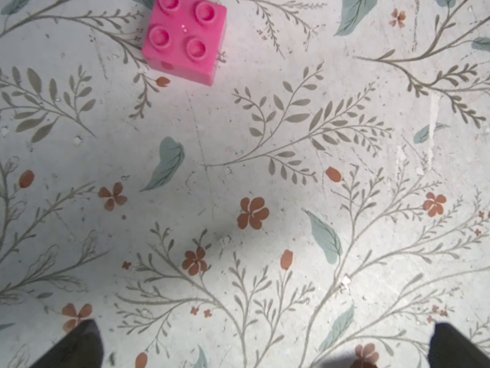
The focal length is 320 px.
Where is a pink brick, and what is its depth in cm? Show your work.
Location: (186, 28)
Opposite edges: (148, 26), (220, 45)
Apparent size = sqrt((220 - 148)^2 + (45 - 26)^2) = 74 px
Physical size ≈ 3.1 cm
Depth = focal length * physical size / apparent size = 320 * 3.1 / 74 = 13.4 cm
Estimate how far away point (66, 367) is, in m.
0.075
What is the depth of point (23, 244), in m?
0.146
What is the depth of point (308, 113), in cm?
17.2
